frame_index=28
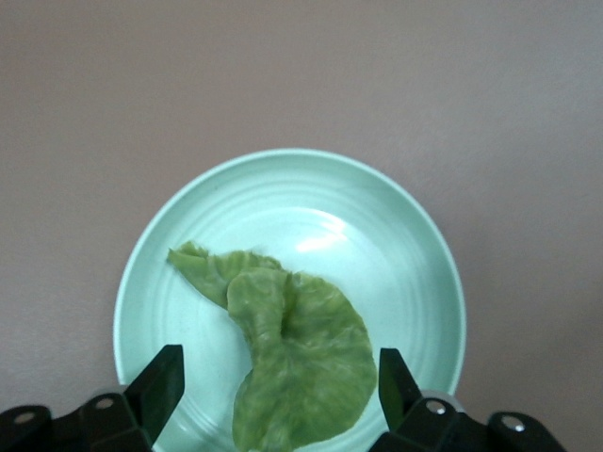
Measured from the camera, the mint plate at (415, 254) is 0.241 m away.
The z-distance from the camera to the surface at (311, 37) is 0.272 m.
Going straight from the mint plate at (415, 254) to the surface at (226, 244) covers 0.122 m.
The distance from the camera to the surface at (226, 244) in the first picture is 0.222 m.
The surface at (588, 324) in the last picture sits 0.277 m from the camera.
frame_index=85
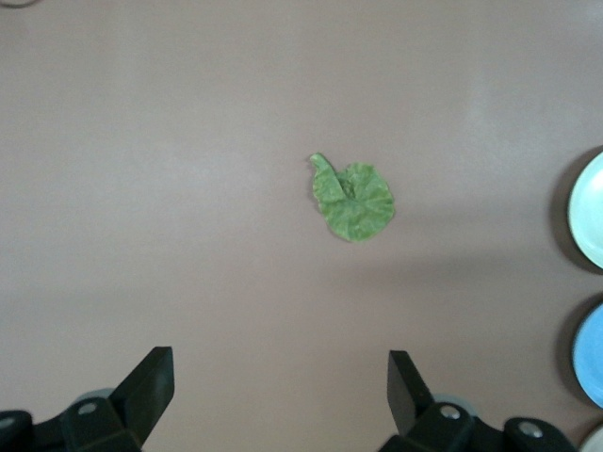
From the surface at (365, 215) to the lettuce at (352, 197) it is 0.031 m.
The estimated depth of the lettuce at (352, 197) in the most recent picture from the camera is 0.536 m.
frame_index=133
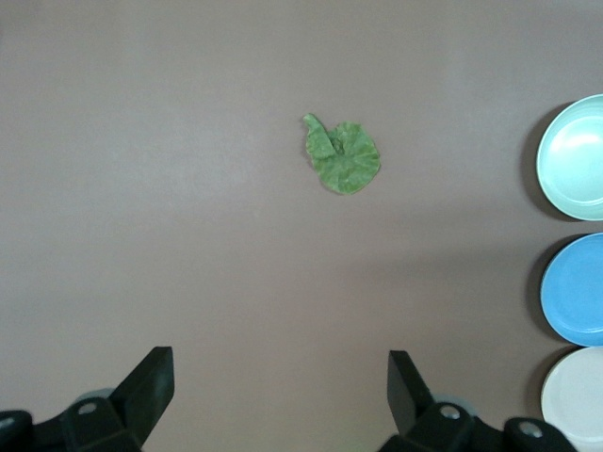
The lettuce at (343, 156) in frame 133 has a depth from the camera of 0.595 m.
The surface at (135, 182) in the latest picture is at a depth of 0.614 m.
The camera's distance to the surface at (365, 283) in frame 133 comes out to 0.624 m.
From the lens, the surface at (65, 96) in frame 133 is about 0.599 m away.
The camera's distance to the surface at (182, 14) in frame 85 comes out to 0.525 m.
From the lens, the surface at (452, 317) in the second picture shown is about 0.552 m away.
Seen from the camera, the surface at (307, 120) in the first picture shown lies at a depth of 0.260 m.
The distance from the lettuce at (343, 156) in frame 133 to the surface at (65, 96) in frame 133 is 0.468 m.
